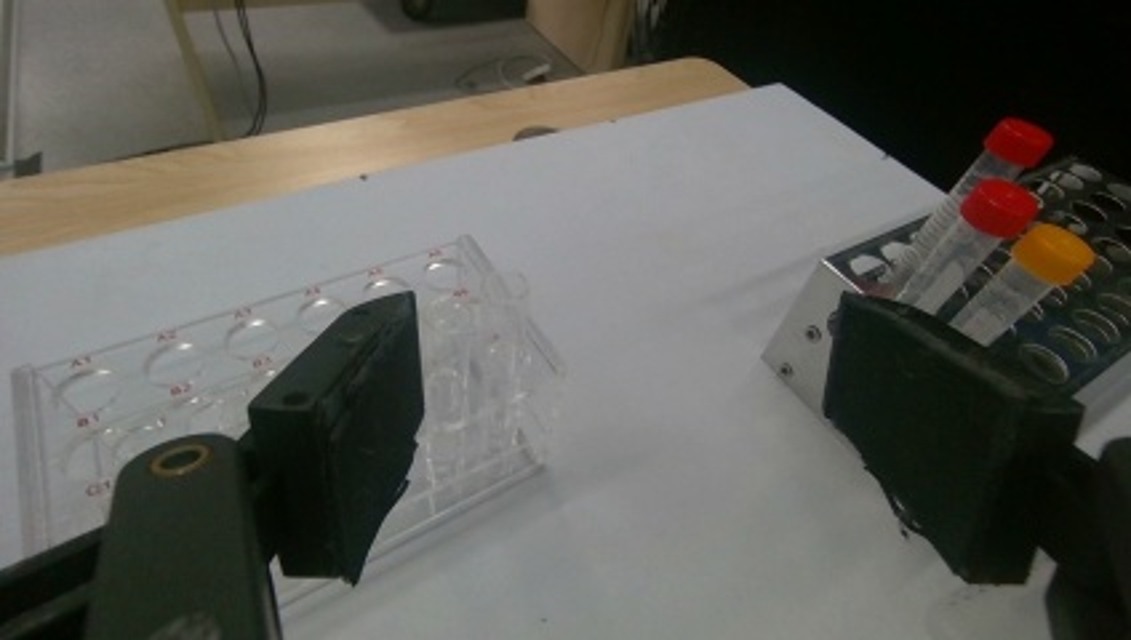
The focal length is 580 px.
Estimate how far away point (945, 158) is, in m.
0.88
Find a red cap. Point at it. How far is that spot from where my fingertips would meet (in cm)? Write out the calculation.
Where the fingertips would meet: pixel (616, 330), depth ≈ 11.2 cm
Red cap: pixel (1020, 140), depth ≈ 23.3 cm
Forward = object depth - fingertip depth = 23.3 - 11.2 = 12.1 cm
Right of the fingertips ≈ 17.5 cm
Down from the fingertips ≈ -7.5 cm
Distance = √(forward² + right² + down²) = √(12.1² + 17.5² + (-7.5)²) = 22.6 cm
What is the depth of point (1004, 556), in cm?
7.0
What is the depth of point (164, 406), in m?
0.18
